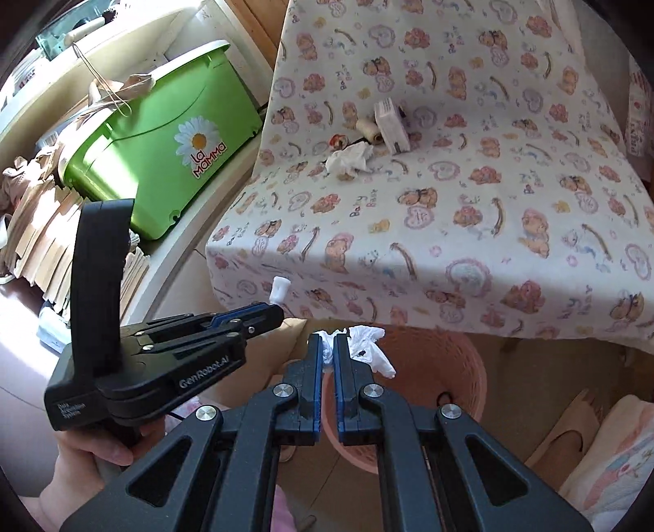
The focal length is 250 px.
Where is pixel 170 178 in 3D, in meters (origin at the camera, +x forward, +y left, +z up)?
(0.370, 0.287, 0.178)

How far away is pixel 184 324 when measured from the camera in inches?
6.33

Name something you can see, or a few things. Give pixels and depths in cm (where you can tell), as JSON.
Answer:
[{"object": "tissue", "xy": [370, 348]}, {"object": "tube", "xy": [278, 287], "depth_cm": 20.4}, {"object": "basket", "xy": [433, 368], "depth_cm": 47.3}]

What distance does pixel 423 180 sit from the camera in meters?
0.22

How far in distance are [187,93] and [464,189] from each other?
0.50 metres

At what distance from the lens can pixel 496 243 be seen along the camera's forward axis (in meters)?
0.15

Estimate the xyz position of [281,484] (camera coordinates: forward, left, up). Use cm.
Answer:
(46.0, 11.5, -52.2)

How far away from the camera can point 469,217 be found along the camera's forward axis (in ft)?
0.56

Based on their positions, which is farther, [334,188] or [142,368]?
[334,188]

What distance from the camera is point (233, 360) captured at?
0.12m

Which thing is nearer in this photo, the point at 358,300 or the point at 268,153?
the point at 358,300

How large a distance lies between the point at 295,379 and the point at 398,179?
0.22 metres

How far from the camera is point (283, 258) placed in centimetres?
24.7

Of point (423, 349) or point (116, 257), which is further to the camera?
point (423, 349)

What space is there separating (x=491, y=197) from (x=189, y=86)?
529 millimetres

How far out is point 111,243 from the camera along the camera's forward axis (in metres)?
0.08

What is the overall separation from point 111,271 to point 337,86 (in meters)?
0.36

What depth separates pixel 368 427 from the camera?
64 millimetres
